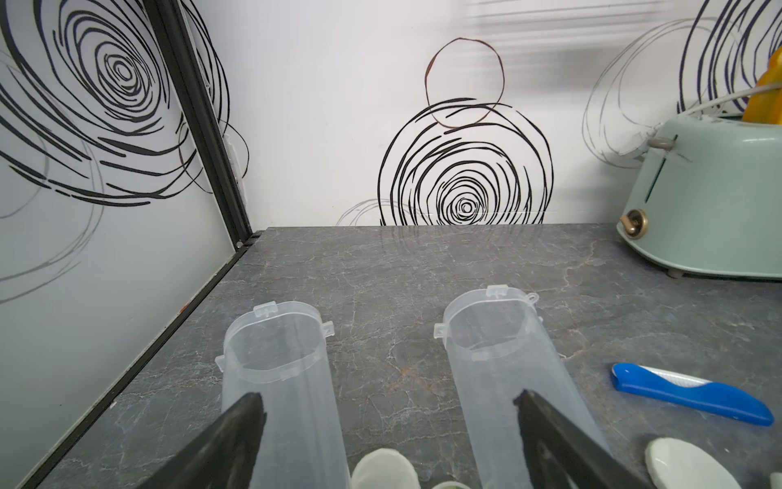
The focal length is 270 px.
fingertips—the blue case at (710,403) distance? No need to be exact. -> 28 cm
